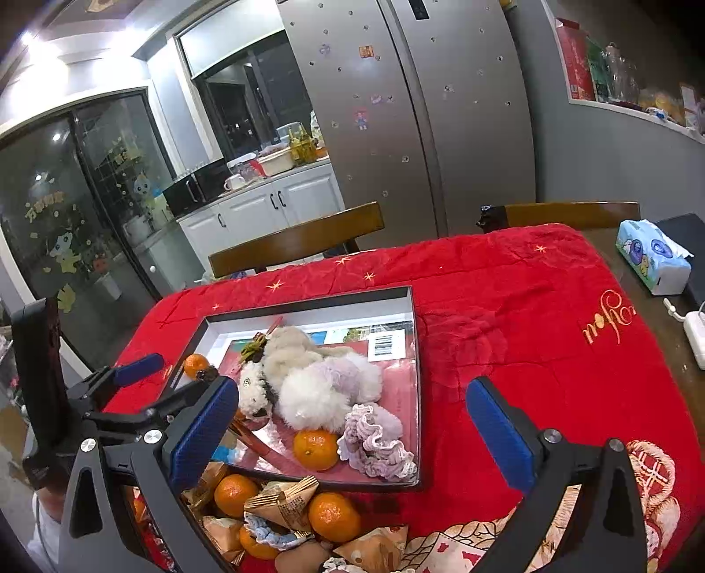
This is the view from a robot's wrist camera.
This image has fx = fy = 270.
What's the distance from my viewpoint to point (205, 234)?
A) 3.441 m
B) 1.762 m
B
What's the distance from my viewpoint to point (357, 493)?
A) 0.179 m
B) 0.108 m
A
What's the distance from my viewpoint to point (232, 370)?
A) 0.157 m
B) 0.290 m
B
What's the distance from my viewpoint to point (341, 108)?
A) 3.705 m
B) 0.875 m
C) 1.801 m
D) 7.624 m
B
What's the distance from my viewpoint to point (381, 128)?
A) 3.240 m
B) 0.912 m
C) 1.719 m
B
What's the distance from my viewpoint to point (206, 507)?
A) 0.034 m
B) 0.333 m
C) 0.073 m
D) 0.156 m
D
